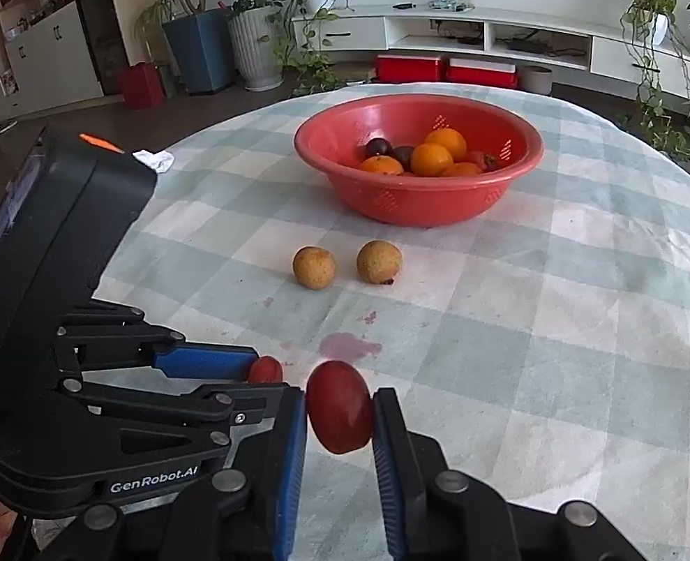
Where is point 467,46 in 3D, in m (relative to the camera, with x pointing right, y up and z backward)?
(0.607, 1.160, -1.832)

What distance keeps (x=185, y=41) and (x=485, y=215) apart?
2608mm

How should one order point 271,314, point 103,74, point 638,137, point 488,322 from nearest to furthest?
point 488,322 → point 271,314 → point 638,137 → point 103,74

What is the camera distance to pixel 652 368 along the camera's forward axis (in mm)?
196

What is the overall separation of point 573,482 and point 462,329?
10.9 cm

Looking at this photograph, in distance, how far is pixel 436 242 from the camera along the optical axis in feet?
0.982

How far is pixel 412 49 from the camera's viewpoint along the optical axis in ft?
6.399

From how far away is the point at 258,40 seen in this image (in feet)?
6.845

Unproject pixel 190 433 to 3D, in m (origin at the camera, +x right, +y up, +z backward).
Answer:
(-0.053, -0.053, -0.134)

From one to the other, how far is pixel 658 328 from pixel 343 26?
2151 millimetres

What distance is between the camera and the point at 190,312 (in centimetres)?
27.2

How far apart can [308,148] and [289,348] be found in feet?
0.495

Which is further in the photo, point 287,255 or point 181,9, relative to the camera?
point 181,9

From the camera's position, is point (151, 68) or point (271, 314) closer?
point (271, 314)

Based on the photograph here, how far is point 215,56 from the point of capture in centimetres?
229.7

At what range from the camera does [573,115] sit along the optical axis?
483mm

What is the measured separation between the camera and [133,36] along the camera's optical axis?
2.488 m

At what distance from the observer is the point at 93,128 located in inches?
96.53

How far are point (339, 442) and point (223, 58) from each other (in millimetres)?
2765

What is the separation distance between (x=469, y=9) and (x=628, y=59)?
84.0 centimetres

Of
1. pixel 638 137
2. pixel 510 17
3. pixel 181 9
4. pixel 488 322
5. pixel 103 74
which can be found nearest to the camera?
pixel 488 322

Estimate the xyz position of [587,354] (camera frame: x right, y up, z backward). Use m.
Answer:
(0.138, -0.041, -0.213)

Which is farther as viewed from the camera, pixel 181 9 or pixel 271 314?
pixel 181 9
